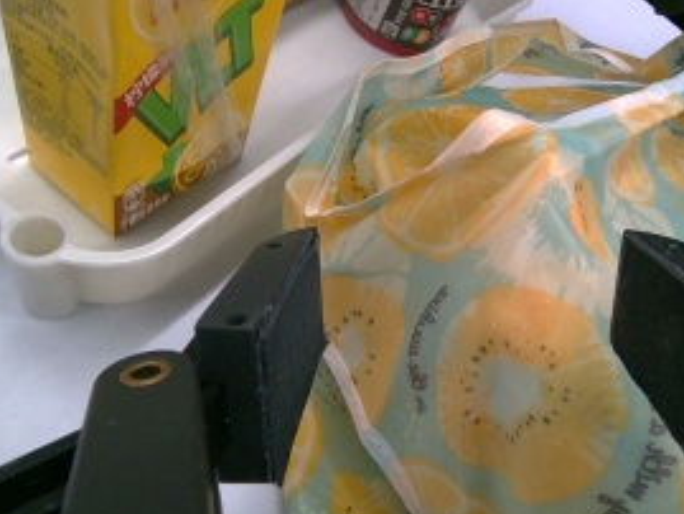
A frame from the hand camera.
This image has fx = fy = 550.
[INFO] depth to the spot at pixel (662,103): 0.164 metres.
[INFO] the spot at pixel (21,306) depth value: 0.187 metres.
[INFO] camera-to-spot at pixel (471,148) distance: 0.131 metres.
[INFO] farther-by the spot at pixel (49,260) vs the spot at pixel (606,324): 0.051 metres.
